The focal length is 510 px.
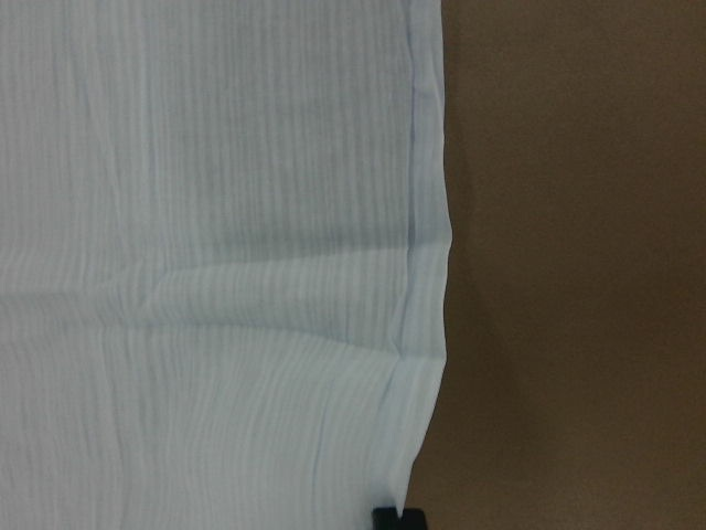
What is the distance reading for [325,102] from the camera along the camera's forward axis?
0.217 metres

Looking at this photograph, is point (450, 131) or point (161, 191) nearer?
point (450, 131)

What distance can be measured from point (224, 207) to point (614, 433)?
0.616 ft

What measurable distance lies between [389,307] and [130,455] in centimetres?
14.1

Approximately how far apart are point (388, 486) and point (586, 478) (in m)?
0.080

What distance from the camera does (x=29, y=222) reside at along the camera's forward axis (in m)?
0.242

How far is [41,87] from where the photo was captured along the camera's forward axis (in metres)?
0.239

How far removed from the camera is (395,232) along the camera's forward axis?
21.4 centimetres

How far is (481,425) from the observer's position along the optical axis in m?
0.212

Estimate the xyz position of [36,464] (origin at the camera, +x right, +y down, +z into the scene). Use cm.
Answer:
(-15.4, 9.7, 24.6)

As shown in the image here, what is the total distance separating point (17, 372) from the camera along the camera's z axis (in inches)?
9.68

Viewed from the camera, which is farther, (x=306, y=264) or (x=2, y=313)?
(x=2, y=313)

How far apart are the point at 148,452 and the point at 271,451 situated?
0.060 meters

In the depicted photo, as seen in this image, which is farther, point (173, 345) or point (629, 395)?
point (173, 345)

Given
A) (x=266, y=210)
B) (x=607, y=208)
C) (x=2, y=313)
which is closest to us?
(x=607, y=208)

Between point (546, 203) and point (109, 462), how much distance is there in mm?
228

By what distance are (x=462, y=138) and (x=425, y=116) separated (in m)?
0.018

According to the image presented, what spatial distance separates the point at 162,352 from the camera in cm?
23.3

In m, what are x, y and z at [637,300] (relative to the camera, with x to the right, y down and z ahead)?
(0.111, 0.015, 0.200)

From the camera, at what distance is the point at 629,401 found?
0.663 feet

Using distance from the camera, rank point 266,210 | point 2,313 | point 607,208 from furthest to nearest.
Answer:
point 2,313 > point 266,210 > point 607,208

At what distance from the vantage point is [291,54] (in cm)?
21.9

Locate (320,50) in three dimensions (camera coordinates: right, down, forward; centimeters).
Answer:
(-1.4, -9.1, 21.7)
